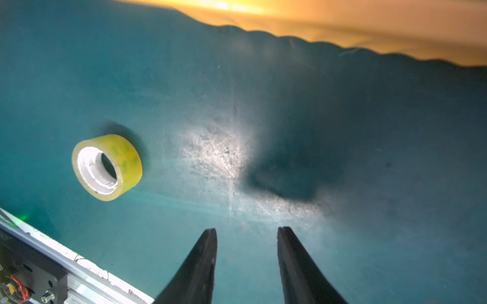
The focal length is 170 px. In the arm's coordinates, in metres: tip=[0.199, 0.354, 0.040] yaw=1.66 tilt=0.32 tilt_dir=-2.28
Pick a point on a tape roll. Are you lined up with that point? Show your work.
Tape roll: pixel (105, 187)
Spot straight below the gripper: (252, 212)
Offset right in the picture ≈ -0.109 m
Offset up in the picture ≈ 0.014 m
Picture right, in the arm's axes = (cos(yaw), sin(yaw)) = (cos(1.66), sin(1.66)) = (-0.089, 0.996)
Picture up, in the arm's axes = (-sin(yaw), cos(yaw)) = (-0.996, -0.089)
Move = offset right × picture right + offset up × picture up = -0.109 × (-0.089, 0.996) + 0.014 × (-0.996, -0.089) = (-0.004, -0.110) m
Goal = tip + move = (0.199, 0.354) + (-0.004, -0.110) = (0.195, 0.244) m
Length of the move = √((-0.004)² + (-0.110)²) = 0.110 m
Lined up (within 0.02 m)? 0.110 ≥ 0.02, so no
